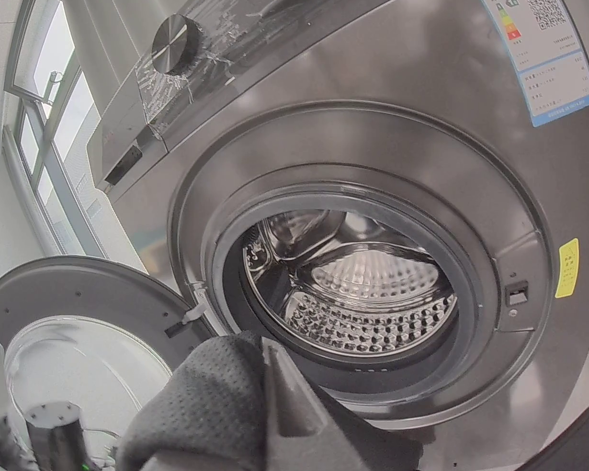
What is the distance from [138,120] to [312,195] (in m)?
0.214

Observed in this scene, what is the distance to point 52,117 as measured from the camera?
1.473 m

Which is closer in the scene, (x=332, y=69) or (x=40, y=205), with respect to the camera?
(x=332, y=69)

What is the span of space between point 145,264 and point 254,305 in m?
0.196

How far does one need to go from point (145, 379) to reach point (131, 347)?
0.168 ft

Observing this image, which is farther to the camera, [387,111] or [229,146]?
[229,146]

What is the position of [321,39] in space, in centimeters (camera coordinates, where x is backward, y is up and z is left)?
(-14.4, 13.5, -2.4)

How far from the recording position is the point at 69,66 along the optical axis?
1.123 meters

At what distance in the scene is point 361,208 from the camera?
7.89 inches

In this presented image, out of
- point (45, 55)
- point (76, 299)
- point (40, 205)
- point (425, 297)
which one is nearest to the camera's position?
point (76, 299)

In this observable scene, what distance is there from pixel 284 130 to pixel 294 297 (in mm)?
477

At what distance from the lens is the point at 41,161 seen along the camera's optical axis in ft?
5.983

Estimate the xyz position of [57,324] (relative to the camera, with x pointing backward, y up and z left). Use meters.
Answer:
(-0.243, -0.137, 0.322)

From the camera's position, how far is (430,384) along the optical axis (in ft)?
0.856

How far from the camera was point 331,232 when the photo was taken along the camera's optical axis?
1.794 feet

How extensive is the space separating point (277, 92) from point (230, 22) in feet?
0.235

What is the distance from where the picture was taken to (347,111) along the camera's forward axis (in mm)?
171

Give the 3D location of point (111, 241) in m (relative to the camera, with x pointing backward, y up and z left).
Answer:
(-1.877, -0.085, 1.640)

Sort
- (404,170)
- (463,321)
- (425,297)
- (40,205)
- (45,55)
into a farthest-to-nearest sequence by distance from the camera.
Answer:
1. (40,205)
2. (45,55)
3. (425,297)
4. (463,321)
5. (404,170)

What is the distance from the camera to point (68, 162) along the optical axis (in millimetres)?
1709

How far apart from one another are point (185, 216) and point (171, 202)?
25 millimetres

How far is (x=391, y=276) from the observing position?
0.546 m

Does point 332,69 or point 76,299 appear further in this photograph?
point 76,299
